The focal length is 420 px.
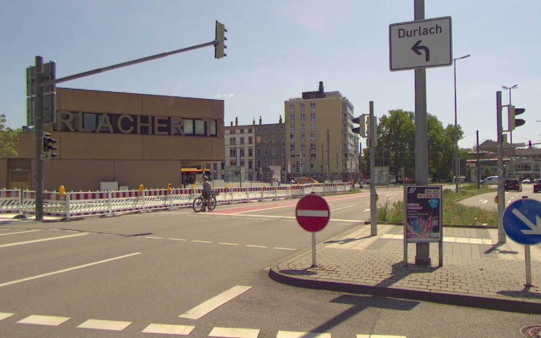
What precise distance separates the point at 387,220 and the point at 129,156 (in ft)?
71.4

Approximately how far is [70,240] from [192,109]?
24.1 m

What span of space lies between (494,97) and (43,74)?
16.2 meters

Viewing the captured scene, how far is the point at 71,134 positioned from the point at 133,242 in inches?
886

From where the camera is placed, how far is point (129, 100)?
3056 centimetres

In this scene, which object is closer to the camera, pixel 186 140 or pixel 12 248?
pixel 12 248

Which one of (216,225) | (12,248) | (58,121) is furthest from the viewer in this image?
(58,121)

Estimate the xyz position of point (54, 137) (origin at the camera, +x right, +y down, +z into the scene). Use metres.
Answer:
(-14.53, -2.02, 28.29)

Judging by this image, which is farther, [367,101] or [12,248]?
[367,101]

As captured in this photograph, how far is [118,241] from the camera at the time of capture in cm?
941

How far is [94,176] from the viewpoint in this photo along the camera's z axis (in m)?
29.4

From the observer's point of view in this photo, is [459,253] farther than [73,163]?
No

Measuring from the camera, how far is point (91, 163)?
29.3 metres

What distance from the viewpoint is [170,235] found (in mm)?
10411

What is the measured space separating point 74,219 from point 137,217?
6.85ft

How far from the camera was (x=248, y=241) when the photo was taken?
955 centimetres

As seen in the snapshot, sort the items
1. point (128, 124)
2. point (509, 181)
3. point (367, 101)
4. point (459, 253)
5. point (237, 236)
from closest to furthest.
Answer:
point (459, 253)
point (237, 236)
point (367, 101)
point (128, 124)
point (509, 181)

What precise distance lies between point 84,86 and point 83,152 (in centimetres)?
441

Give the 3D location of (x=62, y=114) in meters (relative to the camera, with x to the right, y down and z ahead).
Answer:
(-14.28, -3.61, 28.79)

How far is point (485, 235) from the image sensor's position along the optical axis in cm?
1079

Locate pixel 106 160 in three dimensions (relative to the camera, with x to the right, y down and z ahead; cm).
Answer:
(-1161, -55, 2980)

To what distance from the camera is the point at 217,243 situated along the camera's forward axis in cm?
947

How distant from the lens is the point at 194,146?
32.8 metres
